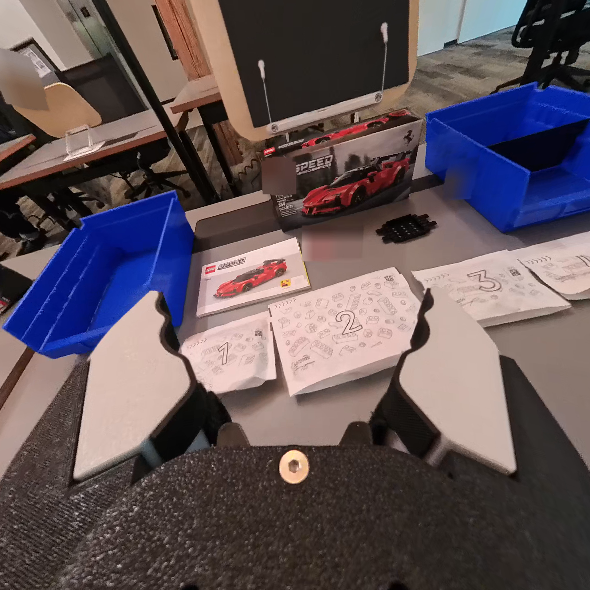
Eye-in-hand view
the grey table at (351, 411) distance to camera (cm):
28
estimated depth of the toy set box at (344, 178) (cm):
44
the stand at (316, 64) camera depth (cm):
41
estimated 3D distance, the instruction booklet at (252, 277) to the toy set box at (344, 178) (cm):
24
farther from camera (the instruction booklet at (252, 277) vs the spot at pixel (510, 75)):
spot at pixel (510, 75)
